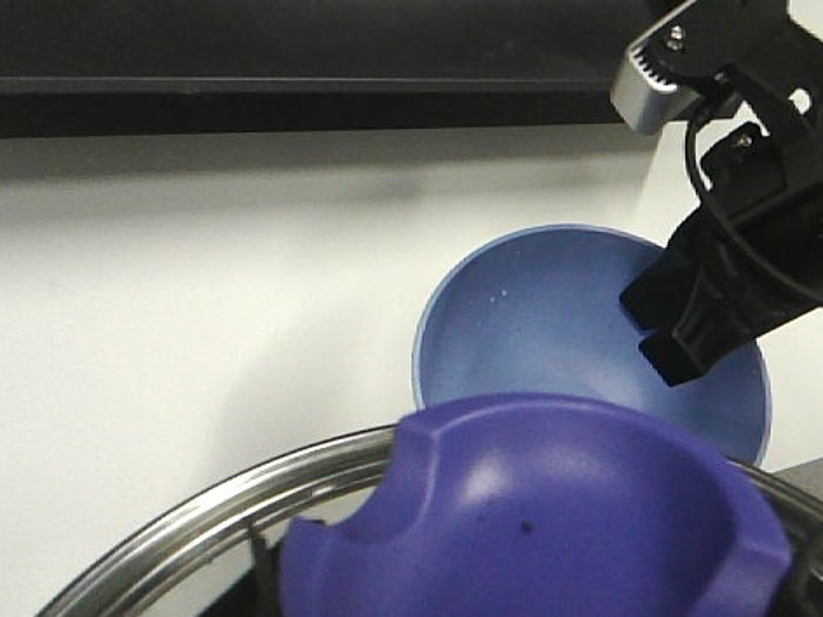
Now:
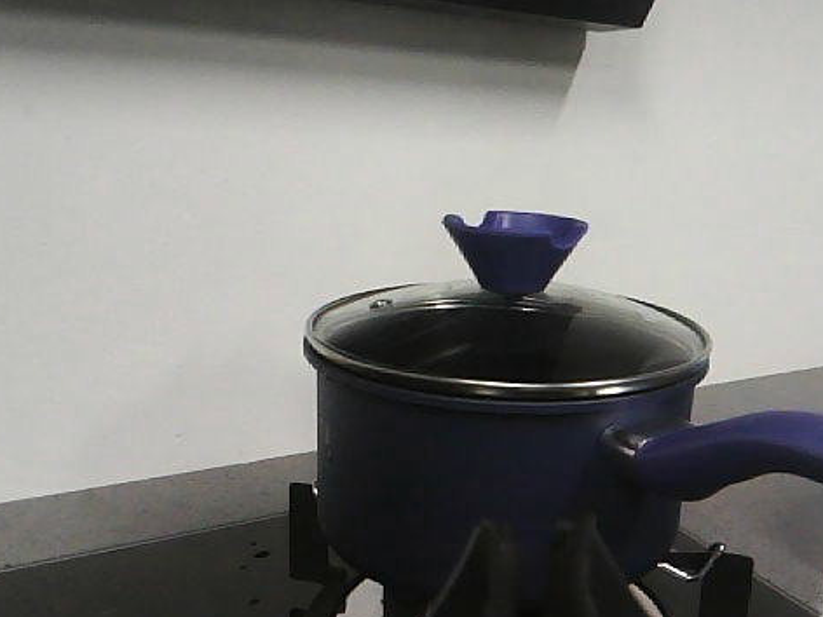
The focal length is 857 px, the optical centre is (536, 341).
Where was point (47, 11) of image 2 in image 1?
[77, 180]
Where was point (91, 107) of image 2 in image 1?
[132, 277]
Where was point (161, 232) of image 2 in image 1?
[215, 398]
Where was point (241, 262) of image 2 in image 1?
[302, 415]
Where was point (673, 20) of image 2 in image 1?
hidden
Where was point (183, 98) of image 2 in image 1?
[232, 253]
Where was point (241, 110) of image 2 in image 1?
[295, 256]
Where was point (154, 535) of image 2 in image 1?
out of view
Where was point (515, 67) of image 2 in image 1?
[589, 164]
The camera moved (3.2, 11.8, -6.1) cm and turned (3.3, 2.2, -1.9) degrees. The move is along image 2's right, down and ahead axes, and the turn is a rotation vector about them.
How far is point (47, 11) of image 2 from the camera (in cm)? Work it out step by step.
Match in image 1: (77, 180)
Lens distortion: small
With the camera's turn undone = (77, 180) rotated by (-3.3, -2.2, 1.9) degrees = (43, 212)
Parallax in y = 212 − 11 = 201 px
Pixels from centre = 212 − 341 = -129 px
Depth = (focal length × move down − pixels from centre × move ahead) / parallax = (857 × 11.8 − (-129) × (-6.1)) / 201 = (10112.6 − 786.9) / 201 = 9325.7 / 201 = 46.4 cm
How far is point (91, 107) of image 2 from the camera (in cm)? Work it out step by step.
Match in image 1: (132, 277)
Lens distortion: small
With the camera's turn undone = (132, 277) rotated by (-3.3, -2.2, 1.9) degrees = (94, 312)
Parallax in y = 312 − 107 = 205 px
Pixels from centre = 312 − 341 = -29 px
Depth = (focal length × move down − pixels from centre × move ahead) / parallax = (857 × 11.8 − (-29) × (-6.1)) / 205 = (10112.6 − 176.9) / 205 = 9935.7 / 205 = 48.5 cm
